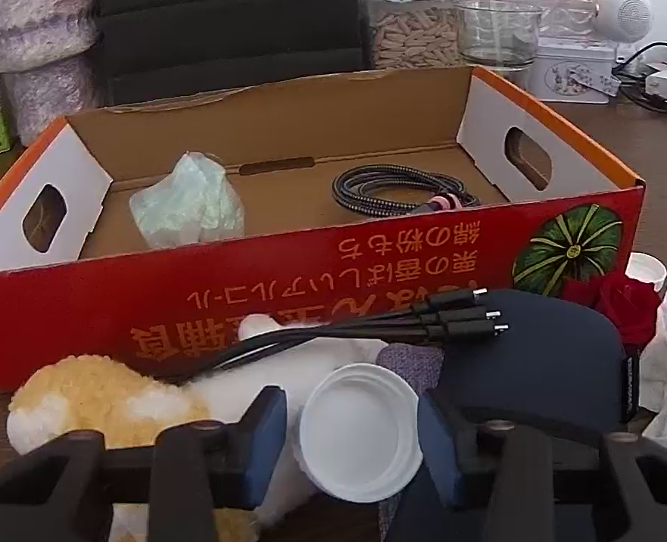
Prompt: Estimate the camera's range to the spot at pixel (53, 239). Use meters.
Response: 0.317 meters

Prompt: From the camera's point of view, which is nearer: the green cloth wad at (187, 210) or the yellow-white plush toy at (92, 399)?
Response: the yellow-white plush toy

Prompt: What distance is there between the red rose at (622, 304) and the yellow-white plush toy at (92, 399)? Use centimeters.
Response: 21.1 centimeters

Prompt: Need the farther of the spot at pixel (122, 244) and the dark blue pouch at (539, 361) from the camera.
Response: the spot at pixel (122, 244)

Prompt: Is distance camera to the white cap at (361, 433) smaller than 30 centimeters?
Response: yes

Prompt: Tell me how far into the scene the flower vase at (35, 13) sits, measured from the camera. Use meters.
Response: 0.461 meters

